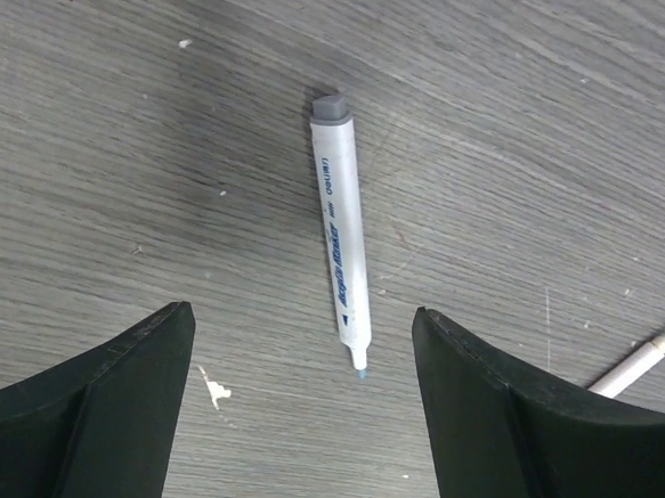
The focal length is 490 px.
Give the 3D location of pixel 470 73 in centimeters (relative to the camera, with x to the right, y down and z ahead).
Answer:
(4.4, -5.6, 16.1)

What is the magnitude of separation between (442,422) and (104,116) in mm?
122

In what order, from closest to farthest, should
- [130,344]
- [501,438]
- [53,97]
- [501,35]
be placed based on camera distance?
[501,438]
[130,344]
[53,97]
[501,35]

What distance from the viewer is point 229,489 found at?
8.62 inches

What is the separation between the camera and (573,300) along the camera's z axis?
0.218 m

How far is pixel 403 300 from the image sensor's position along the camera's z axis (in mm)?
195

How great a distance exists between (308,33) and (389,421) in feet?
0.542

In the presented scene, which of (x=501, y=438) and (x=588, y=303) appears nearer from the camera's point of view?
(x=501, y=438)

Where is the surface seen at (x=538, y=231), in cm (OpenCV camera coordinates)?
(8.0, -0.7, 19.6)

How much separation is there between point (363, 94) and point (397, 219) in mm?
46

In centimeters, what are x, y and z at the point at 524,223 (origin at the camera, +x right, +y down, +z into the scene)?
(7.3, -1.0, 19.3)

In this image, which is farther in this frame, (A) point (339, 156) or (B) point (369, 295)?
(B) point (369, 295)

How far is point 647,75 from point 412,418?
165 millimetres

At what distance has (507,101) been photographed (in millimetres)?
169

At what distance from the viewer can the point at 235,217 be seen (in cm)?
16.2

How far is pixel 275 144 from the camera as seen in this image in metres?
0.155

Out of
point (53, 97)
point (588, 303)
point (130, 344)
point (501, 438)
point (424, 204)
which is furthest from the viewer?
point (588, 303)

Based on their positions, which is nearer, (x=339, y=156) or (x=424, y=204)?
(x=339, y=156)

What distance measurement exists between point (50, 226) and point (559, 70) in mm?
172

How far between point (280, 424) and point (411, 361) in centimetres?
6.2

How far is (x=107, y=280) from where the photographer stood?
161 millimetres

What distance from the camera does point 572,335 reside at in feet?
0.748

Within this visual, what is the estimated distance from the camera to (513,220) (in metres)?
0.191
